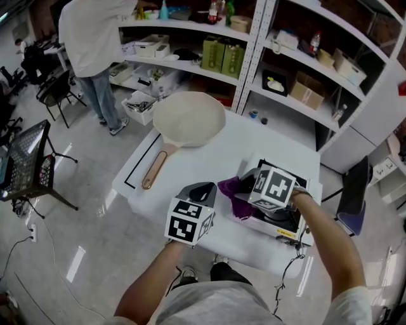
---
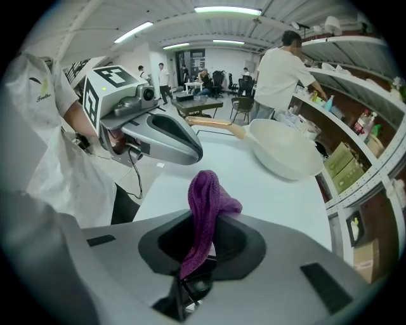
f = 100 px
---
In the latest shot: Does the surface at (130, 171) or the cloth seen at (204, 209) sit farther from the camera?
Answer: The surface at (130, 171)
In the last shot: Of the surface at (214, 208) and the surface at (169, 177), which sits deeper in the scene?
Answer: The surface at (169, 177)
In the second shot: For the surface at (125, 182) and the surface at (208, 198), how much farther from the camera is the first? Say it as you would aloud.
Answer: One hundred ten centimetres
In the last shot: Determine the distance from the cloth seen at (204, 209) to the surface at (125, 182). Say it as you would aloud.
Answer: One hundred sixty-two centimetres
